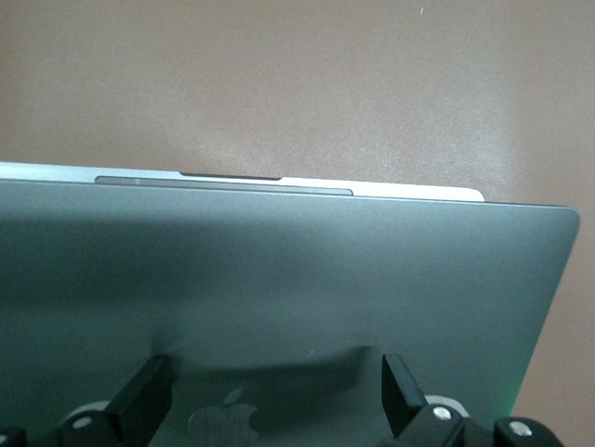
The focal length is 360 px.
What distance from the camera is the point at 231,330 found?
14.6cm

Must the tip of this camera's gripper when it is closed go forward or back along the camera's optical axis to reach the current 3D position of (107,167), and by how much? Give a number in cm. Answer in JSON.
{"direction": "forward", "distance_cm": 2.2}

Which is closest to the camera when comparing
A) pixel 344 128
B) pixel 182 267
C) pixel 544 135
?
pixel 182 267

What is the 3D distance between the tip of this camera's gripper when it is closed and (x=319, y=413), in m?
0.030

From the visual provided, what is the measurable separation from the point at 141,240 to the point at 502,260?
14.8 cm

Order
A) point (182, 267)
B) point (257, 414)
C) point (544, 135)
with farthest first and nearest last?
point (544, 135), point (257, 414), point (182, 267)

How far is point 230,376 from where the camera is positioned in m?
0.152

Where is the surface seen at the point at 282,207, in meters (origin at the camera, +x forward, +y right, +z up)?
(0.134, -0.007, 0.007)

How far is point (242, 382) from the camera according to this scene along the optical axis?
0.504 feet

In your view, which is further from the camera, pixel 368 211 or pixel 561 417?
pixel 561 417

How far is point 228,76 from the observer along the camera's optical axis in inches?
7.70

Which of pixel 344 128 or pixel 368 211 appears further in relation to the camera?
pixel 344 128

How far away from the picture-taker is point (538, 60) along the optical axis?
22.9cm

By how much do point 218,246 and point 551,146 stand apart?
0.741 ft

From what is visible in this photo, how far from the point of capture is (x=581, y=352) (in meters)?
0.243

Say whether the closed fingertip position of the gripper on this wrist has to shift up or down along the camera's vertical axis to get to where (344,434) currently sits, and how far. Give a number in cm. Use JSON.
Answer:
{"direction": "down", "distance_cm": 3.6}

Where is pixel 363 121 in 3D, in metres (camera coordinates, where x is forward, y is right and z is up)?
(0.210, 0.037, 0.062)

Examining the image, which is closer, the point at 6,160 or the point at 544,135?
the point at 6,160

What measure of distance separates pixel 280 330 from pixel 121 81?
0.493ft

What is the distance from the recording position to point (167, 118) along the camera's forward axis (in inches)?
7.52

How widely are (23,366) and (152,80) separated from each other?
0.143m

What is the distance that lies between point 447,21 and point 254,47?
0.119m

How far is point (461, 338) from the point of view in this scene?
16.5cm

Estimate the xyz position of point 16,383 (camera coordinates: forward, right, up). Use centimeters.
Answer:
(13.8, -10.9, -6.0)

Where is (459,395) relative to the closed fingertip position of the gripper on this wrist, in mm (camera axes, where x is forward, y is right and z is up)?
(11, 88, -20)

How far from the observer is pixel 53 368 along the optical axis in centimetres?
13.9

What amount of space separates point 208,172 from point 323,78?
0.276 ft
